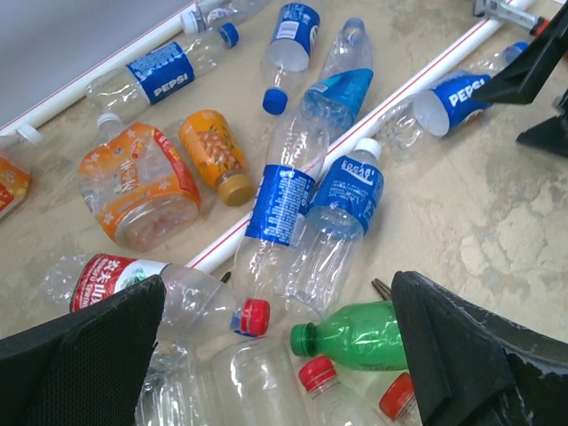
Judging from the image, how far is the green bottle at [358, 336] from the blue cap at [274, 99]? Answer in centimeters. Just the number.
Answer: 30.5
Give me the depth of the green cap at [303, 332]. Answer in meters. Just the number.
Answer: 0.366
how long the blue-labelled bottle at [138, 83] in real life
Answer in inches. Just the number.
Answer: 9.1
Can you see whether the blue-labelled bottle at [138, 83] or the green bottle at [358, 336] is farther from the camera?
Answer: blue-labelled bottle
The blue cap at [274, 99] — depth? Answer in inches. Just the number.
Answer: 19.1
